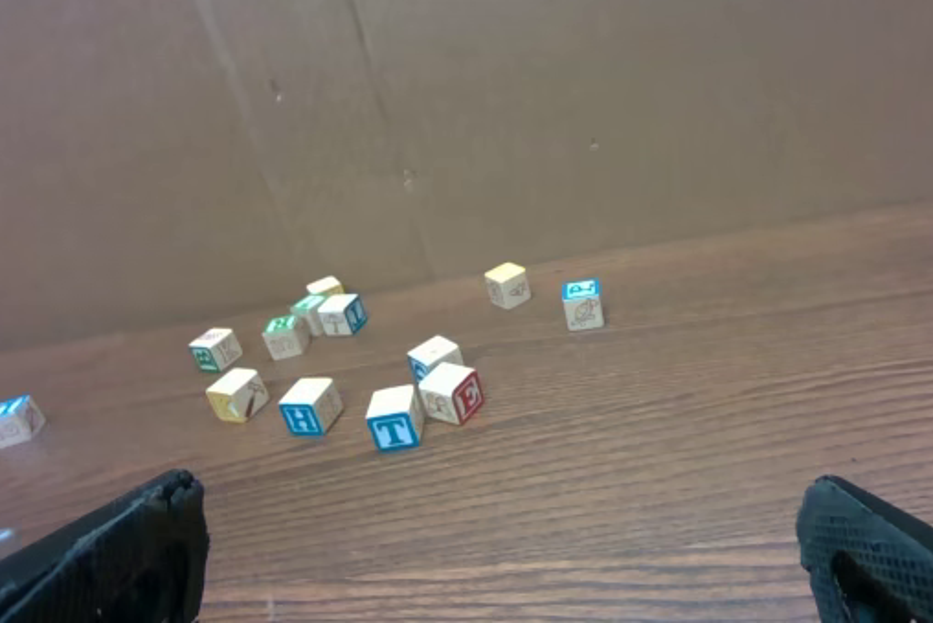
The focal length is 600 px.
Do we move right or left to line up with the blue-faced cube located at x=311, y=403? Format: JSON Answer: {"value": "left"}
What forward advance puts the fingertips level with the blue-faced cube located at x=311, y=403, in centimetres? Format: JSON Answer: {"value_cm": 28.1}
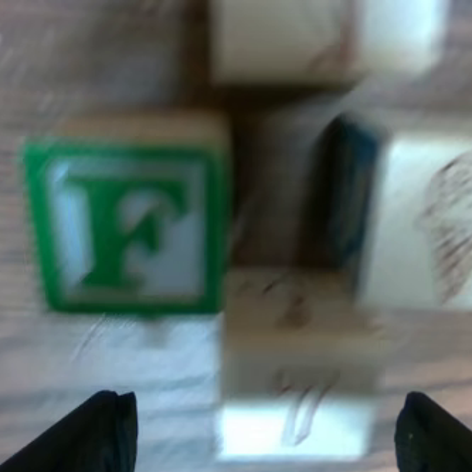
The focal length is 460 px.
Do we move right or left to line up with the cream cube located at x=455, y=183? Format: JSON Answer: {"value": "right"}
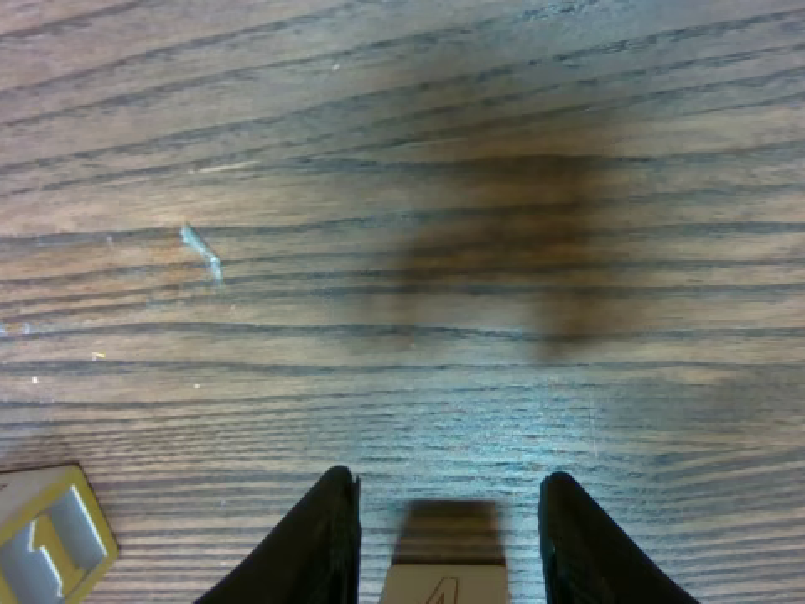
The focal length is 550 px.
Do we move right or left to line up with the yellow-faced cube located at x=22, y=539? Format: JSON Answer: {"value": "left"}
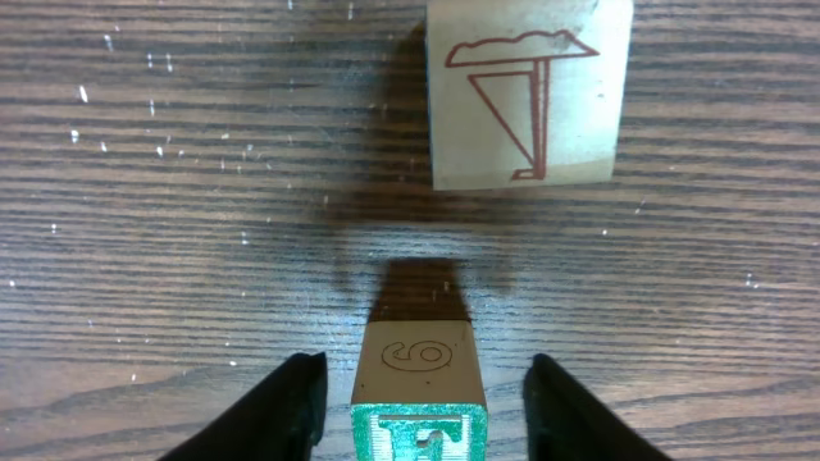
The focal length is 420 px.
Do we move right or left to line up with the red drawing located at x=540, y=46? Format: JSON Answer: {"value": "right"}
